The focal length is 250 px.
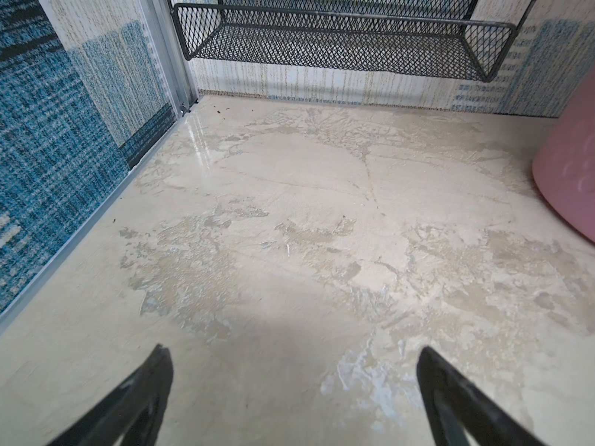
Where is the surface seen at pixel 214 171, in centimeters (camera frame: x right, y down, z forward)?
(-9.6, -5.5, 28.1)

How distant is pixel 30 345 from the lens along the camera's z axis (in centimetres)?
16.7

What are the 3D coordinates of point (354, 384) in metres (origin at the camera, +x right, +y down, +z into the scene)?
(0.035, 0.092, 0.155)

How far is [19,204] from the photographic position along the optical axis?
22.7 centimetres

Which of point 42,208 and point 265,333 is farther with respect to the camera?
point 42,208

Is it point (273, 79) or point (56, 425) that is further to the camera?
point (273, 79)

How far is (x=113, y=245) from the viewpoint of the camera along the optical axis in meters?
0.216

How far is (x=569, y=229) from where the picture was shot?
0.753 ft

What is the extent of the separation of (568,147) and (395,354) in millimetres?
236

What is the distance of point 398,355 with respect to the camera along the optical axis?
164 millimetres

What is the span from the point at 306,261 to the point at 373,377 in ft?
0.288

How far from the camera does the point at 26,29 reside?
212 millimetres

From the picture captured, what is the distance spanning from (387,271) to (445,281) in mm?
44

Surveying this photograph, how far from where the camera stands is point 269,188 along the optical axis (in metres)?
0.263

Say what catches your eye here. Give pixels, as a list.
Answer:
- black mesh shelf rack [337,42]

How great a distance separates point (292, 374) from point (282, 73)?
38.8 centimetres

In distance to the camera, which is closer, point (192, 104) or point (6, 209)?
point (6, 209)

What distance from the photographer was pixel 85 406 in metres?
0.147
